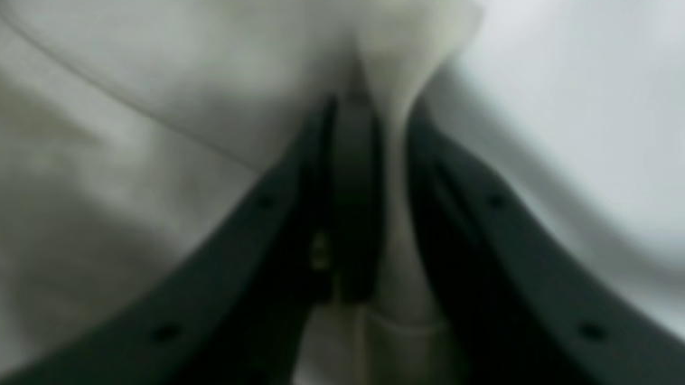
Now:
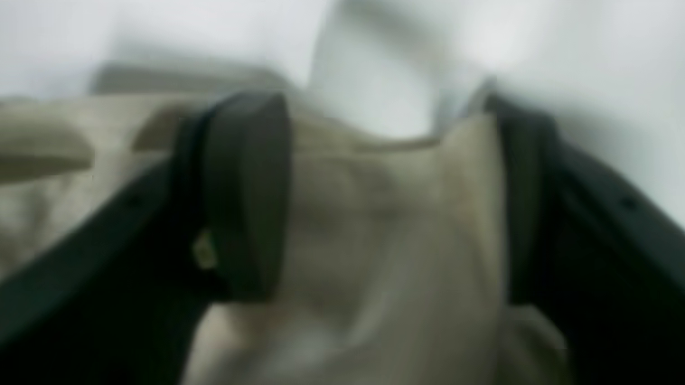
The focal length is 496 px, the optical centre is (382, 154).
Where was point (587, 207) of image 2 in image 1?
on the gripper
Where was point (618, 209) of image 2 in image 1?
on the gripper
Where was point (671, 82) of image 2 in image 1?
out of view
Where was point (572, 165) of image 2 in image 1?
on the gripper
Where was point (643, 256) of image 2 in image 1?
on the gripper
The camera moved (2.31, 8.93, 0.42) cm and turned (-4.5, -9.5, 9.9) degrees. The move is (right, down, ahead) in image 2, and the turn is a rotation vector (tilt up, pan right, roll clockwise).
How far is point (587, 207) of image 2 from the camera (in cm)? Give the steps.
In image 1: it moves with the camera, so can't triangulate
Depth by eye ~ 7.5 cm
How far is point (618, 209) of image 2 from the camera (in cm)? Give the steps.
In image 1: it moves with the camera, so can't triangulate
Depth by eye ~ 7.2 cm
